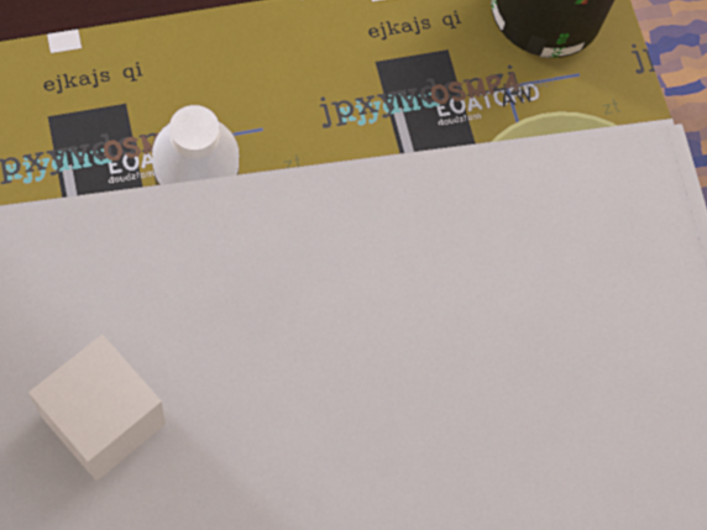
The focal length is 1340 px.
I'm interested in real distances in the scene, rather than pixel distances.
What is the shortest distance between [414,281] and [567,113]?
40.0 centimetres

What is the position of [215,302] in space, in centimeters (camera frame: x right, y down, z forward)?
(-6.1, 1.6, 58.6)

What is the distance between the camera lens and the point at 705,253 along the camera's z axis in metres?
0.615

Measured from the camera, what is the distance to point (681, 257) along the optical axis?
614 millimetres

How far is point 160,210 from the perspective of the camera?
59.9 centimetres

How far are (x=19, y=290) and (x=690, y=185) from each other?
0.310m

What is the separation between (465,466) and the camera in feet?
1.870

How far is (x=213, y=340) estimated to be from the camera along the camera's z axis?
0.580 meters

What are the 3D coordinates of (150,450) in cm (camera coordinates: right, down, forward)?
(-8.6, 7.8, 56.0)

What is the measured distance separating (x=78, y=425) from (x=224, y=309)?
92 millimetres

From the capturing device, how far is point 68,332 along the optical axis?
1.887 feet

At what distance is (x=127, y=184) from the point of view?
934 mm

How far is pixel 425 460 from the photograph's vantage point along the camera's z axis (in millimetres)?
569

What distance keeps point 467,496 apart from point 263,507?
8.6 cm
